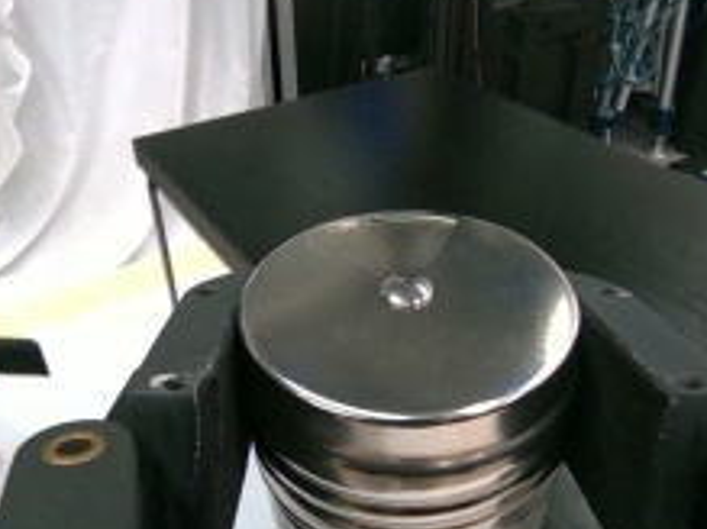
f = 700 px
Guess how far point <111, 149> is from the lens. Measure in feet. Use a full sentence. Point <111, 149> has a depth from the camera of 6.1 ft.
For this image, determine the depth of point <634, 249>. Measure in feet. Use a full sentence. The scene depth at point <634, 249> is 0.9 ft.
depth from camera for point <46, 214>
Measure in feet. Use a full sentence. Point <46, 214> sits 5.9 ft from the camera.
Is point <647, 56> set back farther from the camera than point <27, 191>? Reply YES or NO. YES
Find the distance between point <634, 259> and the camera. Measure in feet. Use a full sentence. The z-distance from the camera to point <634, 259> is 0.9 ft.
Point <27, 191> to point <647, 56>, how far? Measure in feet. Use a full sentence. The 3D distance between point <27, 191> and point <647, 56> comes to 6.1 ft.
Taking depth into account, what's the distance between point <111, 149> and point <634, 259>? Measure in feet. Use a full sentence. The real-world distance between point <111, 149> and point <634, 259> is approximately 5.8 ft.
